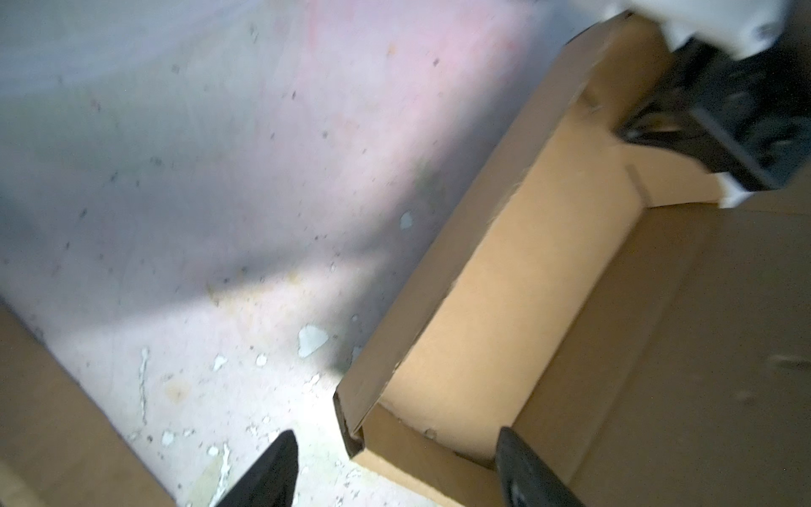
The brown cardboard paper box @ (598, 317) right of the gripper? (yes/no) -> Yes
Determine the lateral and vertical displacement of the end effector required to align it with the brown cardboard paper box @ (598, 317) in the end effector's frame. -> 173 millimetres to the right, 47 millimetres down
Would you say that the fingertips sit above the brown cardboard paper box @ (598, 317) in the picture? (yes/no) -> No
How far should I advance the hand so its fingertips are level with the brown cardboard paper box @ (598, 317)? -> ~134 millimetres
